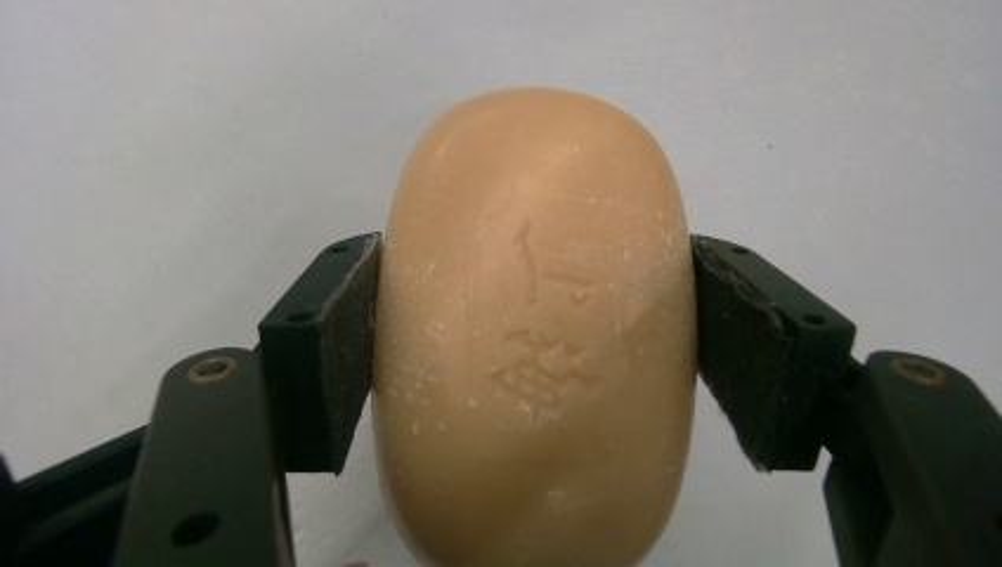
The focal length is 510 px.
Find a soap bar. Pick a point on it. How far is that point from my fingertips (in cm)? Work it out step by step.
Where the fingertips would meet: at (523, 261), depth ≈ 10.8 cm
Soap bar: at (532, 372), depth ≈ 7.6 cm
Forward = object depth − fingertip depth = 7.6 − 10.8 = -3.2 cm
Right of the fingertips ≈ 0.0 cm
Down from the fingertips ≈ 1.8 cm
Total distance = √(forward² + right² + down²) = √((-3.2)² + 0.0² + 1.8²) = 3.7 cm
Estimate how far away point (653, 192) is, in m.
0.087
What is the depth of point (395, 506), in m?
0.081
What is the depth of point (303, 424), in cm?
7.4
